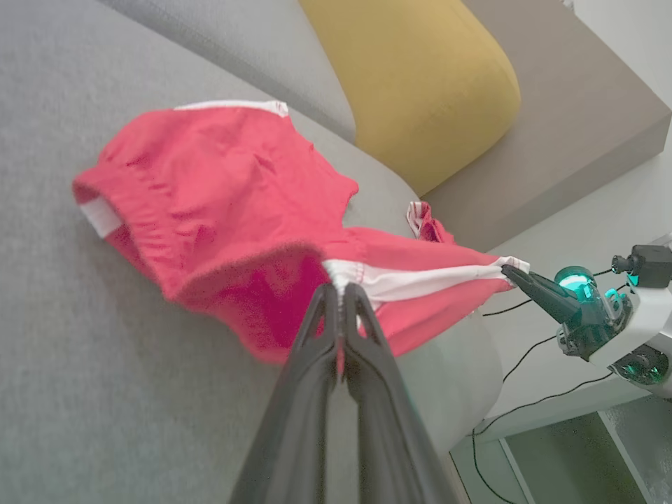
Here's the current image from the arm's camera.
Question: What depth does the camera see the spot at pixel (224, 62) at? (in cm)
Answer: 54.9 centimeters.

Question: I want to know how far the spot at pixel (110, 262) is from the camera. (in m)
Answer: 0.182 meters.

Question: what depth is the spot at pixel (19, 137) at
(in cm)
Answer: 17.8 centimeters.

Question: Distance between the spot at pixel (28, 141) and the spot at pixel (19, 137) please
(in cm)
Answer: 0.4 centimeters.

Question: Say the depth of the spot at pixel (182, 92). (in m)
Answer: 0.311 meters.

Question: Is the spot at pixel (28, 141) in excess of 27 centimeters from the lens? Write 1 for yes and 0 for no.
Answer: 0

